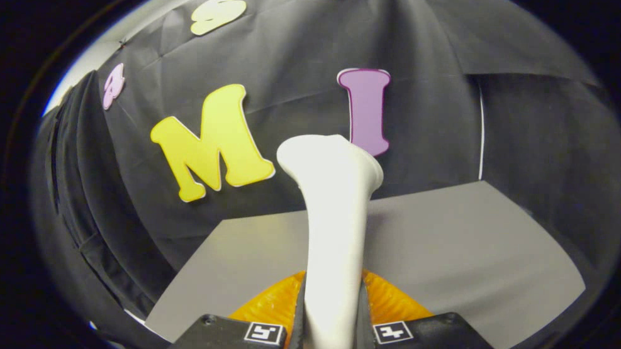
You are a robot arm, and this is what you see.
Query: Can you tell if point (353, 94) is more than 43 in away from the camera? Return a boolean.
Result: false
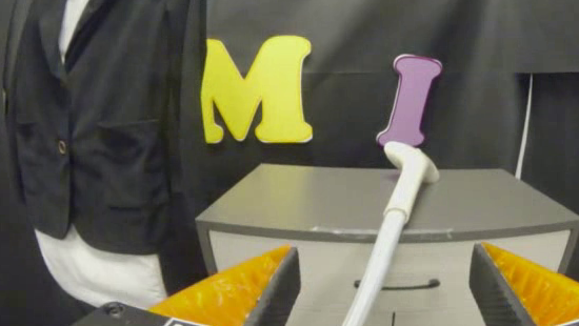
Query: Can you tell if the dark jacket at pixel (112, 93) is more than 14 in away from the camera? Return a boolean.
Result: true
